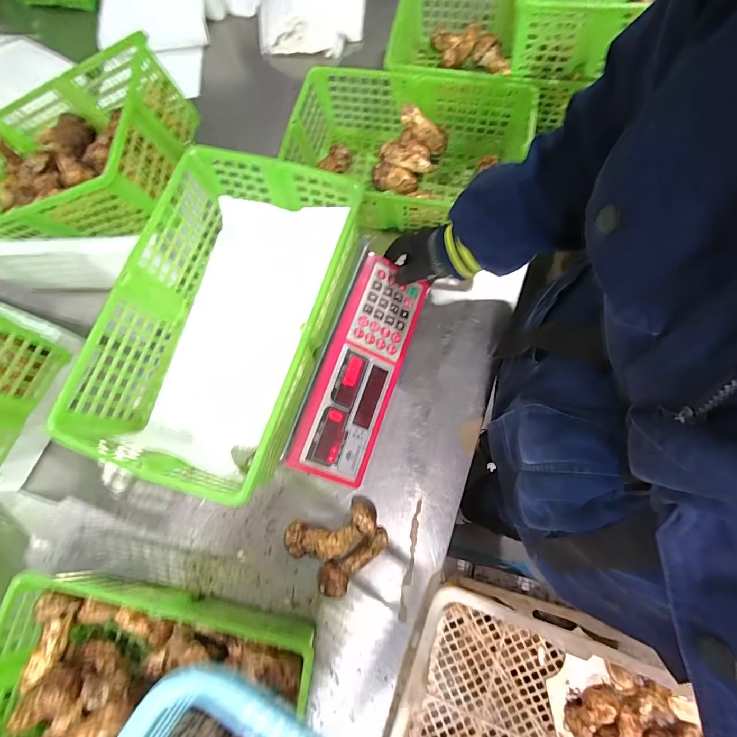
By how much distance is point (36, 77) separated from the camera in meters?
0.71

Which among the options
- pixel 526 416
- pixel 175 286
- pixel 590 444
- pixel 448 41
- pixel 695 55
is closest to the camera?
pixel 695 55

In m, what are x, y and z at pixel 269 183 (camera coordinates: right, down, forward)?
(-0.114, -0.214, 0.462)

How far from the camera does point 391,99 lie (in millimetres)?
620

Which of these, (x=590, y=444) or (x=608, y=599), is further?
(x=608, y=599)

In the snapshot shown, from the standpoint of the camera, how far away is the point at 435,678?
575mm

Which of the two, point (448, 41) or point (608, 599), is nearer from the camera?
point (608, 599)

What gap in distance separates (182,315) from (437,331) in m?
0.34

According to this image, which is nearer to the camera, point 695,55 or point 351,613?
point 695,55

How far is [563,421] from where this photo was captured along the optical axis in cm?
31.3

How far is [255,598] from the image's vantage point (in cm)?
51.3

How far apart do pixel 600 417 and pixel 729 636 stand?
0.16 meters

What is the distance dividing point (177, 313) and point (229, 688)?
1.268 ft

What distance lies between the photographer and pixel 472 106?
0.61 meters

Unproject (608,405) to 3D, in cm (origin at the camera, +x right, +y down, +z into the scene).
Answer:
(17.5, 2.7, 29.0)

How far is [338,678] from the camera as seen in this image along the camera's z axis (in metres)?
0.48

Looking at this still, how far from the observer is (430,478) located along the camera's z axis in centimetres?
53.0

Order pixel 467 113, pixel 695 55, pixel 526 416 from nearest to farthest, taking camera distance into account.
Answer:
pixel 695 55, pixel 526 416, pixel 467 113

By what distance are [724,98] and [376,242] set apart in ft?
1.73

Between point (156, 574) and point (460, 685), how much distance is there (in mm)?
452

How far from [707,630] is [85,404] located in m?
0.49

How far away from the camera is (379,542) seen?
497mm

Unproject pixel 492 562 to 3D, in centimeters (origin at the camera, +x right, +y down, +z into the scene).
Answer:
(34.6, 54.2, 111.1)
